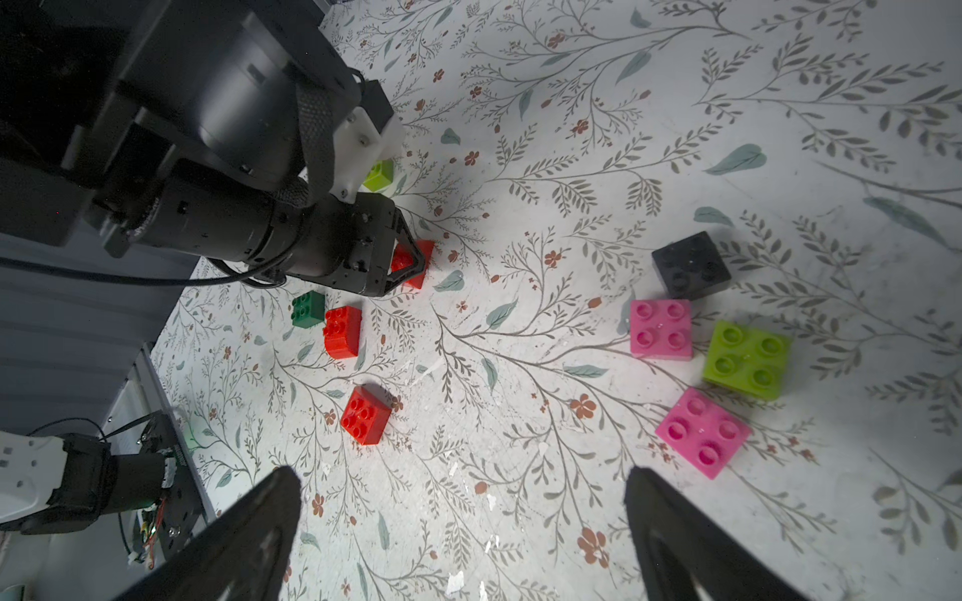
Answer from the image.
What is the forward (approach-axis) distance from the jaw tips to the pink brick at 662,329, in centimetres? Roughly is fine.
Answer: roughly 11 centimetres
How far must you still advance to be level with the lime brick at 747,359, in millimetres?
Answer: roughly 83 millimetres
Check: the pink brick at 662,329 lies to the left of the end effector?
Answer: no
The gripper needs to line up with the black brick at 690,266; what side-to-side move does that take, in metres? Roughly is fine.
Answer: right 0.13 metres
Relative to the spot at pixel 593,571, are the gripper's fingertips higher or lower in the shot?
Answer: higher
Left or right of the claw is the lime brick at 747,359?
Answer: right
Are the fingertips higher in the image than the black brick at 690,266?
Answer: no
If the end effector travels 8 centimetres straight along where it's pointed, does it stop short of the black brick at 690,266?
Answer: yes
